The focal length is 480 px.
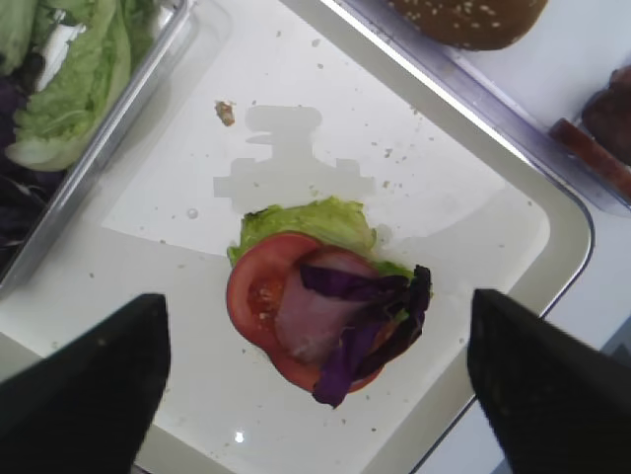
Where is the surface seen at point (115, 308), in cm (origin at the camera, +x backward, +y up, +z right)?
(-26.9, -5.2, -11.1)

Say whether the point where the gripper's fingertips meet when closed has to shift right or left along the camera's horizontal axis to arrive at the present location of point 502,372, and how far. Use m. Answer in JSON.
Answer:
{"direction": "right", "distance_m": 0.038}

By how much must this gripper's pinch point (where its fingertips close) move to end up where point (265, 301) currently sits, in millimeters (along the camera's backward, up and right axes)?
(-121, -16, -27)

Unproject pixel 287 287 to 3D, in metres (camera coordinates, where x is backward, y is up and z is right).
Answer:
(-0.231, -0.035, -0.014)

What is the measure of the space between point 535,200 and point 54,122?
24.9cm

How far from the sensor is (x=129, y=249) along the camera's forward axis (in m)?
0.262

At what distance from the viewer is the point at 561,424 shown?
0.081m

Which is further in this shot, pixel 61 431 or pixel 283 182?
pixel 283 182

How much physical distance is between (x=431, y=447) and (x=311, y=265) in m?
0.129

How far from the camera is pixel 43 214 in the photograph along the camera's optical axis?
0.693 feet

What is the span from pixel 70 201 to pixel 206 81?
0.298 feet

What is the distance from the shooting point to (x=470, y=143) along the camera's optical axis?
257 mm

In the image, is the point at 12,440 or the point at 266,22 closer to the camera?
the point at 12,440

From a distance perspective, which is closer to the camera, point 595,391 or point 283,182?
point 595,391

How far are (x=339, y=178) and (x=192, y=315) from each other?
0.112 m

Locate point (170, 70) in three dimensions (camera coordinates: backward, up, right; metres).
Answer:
(-0.245, 0.072, -0.074)

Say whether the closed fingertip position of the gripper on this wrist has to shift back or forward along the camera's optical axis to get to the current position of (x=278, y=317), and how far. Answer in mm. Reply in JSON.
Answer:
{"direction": "forward", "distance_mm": 112}

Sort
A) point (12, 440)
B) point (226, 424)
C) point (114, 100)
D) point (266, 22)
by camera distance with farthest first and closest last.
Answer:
point (226, 424), point (266, 22), point (114, 100), point (12, 440)

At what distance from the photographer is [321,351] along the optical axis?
23.9cm

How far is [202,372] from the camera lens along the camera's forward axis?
27.8 cm

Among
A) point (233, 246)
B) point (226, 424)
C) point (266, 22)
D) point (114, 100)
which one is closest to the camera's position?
point (114, 100)

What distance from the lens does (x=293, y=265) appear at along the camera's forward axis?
0.235 metres

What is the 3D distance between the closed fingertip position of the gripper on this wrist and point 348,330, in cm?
10.8

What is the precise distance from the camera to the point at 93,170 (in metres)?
0.247

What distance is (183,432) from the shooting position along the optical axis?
0.935 ft

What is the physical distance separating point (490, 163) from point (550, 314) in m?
0.098

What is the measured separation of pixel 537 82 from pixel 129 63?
0.203 meters
